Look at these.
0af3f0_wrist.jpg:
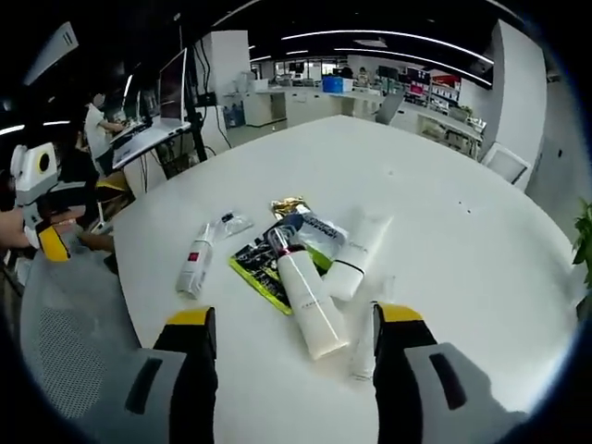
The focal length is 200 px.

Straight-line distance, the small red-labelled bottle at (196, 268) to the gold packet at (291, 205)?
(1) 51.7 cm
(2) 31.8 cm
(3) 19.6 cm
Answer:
3
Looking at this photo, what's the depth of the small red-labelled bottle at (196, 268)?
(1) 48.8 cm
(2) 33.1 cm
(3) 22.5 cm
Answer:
3
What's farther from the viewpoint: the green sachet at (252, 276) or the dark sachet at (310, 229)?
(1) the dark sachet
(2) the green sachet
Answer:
1
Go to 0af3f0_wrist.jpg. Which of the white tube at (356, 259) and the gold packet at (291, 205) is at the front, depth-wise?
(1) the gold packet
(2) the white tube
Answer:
2
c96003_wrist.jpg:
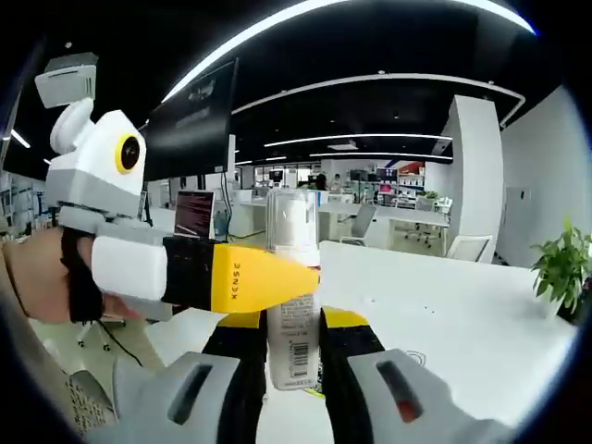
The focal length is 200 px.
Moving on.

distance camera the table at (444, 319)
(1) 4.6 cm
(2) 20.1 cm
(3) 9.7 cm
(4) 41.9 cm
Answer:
4
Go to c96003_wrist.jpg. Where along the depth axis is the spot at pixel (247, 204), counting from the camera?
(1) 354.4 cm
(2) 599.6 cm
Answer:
1
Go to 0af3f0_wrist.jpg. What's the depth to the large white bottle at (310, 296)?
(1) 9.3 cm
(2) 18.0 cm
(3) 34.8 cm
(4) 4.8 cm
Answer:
2
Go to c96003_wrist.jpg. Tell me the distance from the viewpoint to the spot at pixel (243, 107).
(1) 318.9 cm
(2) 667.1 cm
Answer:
1
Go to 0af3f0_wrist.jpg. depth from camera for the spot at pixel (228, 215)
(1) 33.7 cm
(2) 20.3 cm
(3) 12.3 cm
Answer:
1
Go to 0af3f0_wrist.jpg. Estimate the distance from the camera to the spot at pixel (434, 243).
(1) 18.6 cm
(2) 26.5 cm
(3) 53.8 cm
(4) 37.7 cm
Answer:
2
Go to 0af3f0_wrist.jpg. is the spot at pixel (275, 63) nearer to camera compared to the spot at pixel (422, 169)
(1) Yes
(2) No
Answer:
2
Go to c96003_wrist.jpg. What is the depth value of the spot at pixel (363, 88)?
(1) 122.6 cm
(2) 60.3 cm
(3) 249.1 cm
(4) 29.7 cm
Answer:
3
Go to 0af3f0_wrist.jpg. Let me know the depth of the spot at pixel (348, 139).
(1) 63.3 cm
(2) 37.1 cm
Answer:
1
